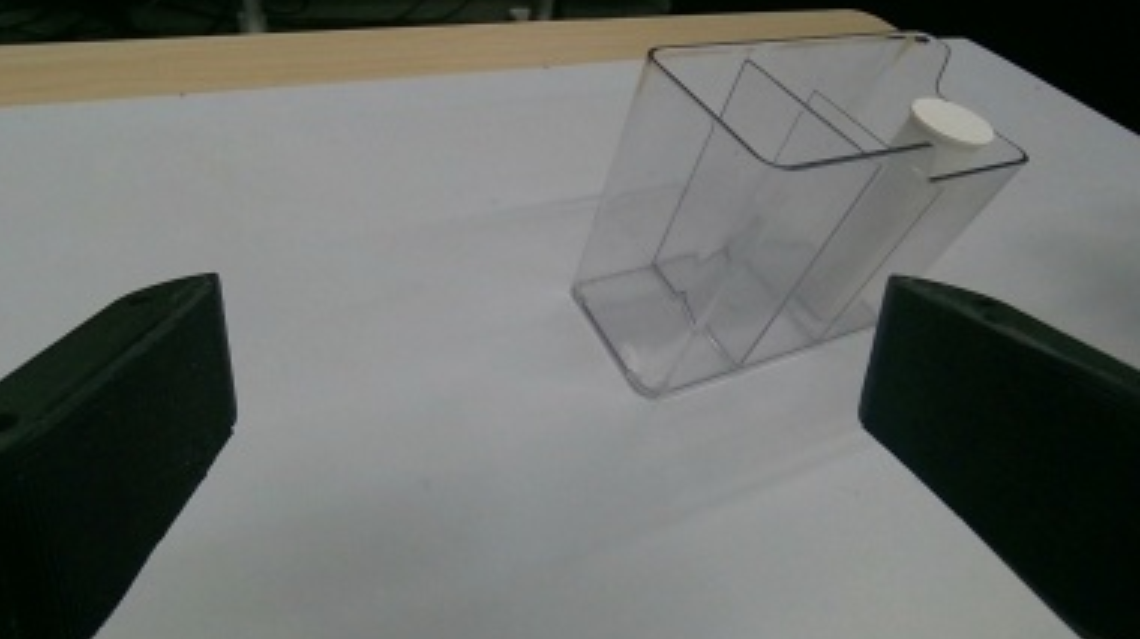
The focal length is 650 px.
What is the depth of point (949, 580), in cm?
20.2
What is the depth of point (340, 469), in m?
0.197
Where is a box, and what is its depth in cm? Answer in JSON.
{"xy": [706, 277], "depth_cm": 19.2}
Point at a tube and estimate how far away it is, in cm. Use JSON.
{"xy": [904, 187], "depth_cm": 19.3}
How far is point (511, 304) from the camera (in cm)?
25.5
